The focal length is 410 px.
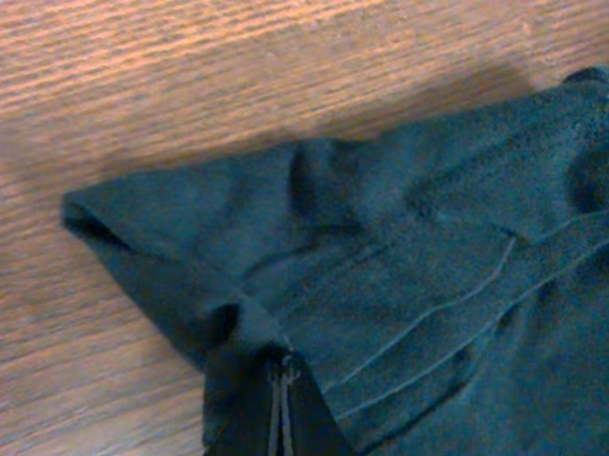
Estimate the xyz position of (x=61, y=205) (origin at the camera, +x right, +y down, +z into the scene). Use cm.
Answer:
(-6.2, -0.6, 10.2)

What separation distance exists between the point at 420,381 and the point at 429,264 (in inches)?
1.26

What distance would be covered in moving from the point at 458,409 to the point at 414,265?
43 millimetres

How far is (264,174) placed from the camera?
107 mm

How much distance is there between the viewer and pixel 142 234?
0.101 meters

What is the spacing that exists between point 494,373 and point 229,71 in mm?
111

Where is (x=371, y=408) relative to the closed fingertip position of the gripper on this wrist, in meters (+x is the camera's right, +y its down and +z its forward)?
(0.023, 0.015, 0.016)

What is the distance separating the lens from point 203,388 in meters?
0.106

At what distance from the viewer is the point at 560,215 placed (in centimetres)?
11.9

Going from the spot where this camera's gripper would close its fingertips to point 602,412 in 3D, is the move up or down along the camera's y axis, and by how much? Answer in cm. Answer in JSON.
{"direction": "down", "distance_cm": 2.0}

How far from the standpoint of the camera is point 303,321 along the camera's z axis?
10.7 cm

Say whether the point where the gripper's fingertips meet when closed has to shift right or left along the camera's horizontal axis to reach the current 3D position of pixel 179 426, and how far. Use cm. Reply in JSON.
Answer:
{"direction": "left", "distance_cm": 2.7}

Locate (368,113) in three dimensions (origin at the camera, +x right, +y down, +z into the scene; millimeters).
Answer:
(18, -32, 115)

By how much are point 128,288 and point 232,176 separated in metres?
0.038

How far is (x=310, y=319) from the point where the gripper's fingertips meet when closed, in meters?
0.017

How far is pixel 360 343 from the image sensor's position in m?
0.109

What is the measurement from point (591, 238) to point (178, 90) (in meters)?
0.123

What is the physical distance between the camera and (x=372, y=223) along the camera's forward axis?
0.364 feet

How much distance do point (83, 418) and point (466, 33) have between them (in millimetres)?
148

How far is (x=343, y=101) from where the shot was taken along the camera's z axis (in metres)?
0.114

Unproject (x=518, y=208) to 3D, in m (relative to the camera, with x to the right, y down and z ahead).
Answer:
(0.059, -0.005, 0.117)

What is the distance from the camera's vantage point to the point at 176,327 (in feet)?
0.332
